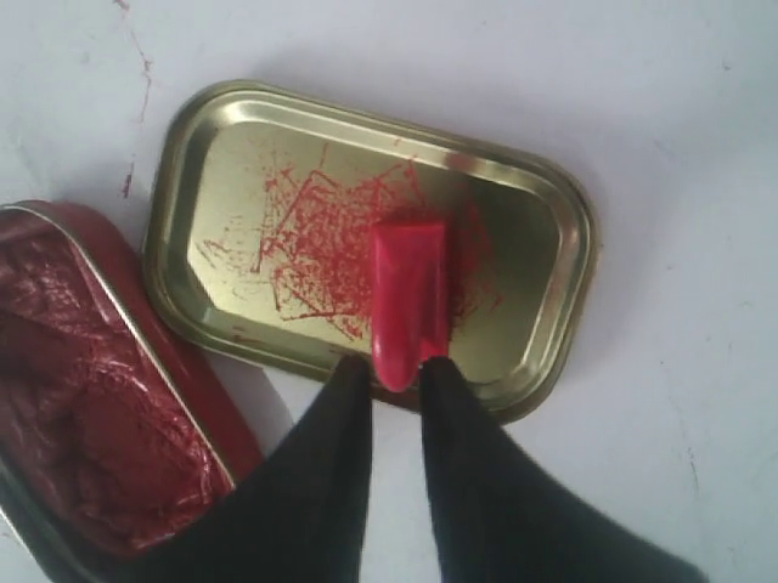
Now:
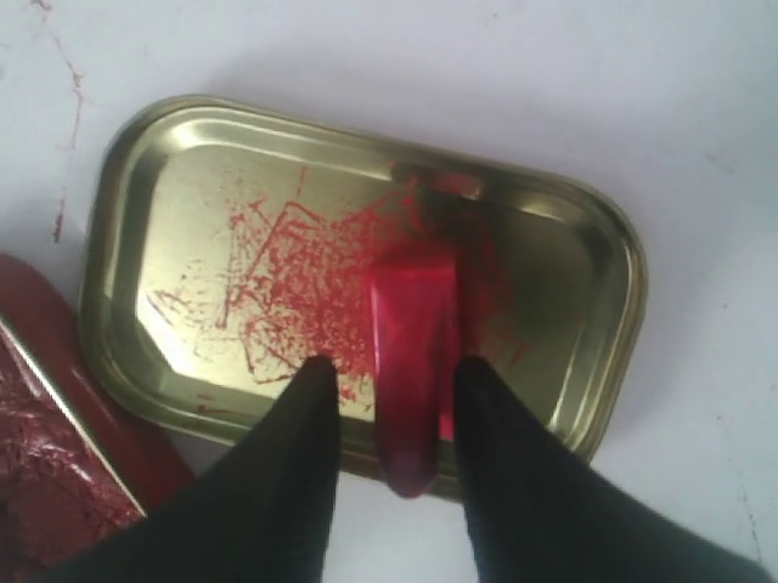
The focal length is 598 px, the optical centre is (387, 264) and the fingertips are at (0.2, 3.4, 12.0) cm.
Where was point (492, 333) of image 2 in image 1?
[476, 284]
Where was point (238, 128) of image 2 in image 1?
[275, 108]
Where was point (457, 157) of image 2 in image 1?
[450, 137]
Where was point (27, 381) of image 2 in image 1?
[99, 309]
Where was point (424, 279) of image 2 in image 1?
[419, 239]
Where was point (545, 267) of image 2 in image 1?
[519, 231]
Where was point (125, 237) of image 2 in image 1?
[181, 195]
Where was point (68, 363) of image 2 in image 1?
[135, 297]
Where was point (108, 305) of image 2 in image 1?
[166, 250]
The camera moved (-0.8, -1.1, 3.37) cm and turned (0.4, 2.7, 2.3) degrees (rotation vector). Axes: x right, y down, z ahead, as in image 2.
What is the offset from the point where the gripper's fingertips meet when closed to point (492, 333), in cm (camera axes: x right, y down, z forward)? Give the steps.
Same point in image 1: (476, 284)
Lens distortion: small
Without the rotation = (476, 284) rotated by (-0.4, -2.7, -2.3) degrees = (448, 285)
Disparity in y = 285 - 333 = -48 px
Pixels from centre = 285 - 264 = 21 px
Depth = (focal length * move down - pixels from centre * move ahead) / disparity = (598 * (-1.1) - 21 * 3.37) / (-48) = (-657.8 - 70.77) / (-48) = -728.57 / (-48) = 15.2 cm
Right of the camera = (x - centre x) * depth / focal length = (492 - 387) * 15.2 / 598 = 2.7 cm
Down from the camera = (y - centre y) * depth / focal length = (333 - 264) * 15.2 / 598 = 1.8 cm
Offset = (right, down, depth) - fingertips = (2.7, 1.8, 15.2) - (0.2, 3.4, 12.0) = (2.5, -1.6, 3.2) cm
If I closed now, would that point be between the fingertips? no
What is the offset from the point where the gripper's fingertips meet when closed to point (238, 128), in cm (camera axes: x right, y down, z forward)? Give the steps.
Same point in image 1: (275, 108)
Lens distortion: small, but there's too little parallax to triangulate reliably
Estimated depth ≈ 15.2 cm
Right of the camera = (x - centre x) * depth / focal length = (238 - 387) * 15.2 / 598 = -3.8 cm
Down from the camera = (y - centre y) * depth / focal length = (128 - 264) * 15.2 / 598 = -3.5 cm
Offset = (right, down, depth) - fingertips = (-3.8, -3.5, 15.2) - (0.2, 3.4, 12.0) = (-4.0, -6.9, 3.2) cm
If I closed now, would that point be between the fingertips? no
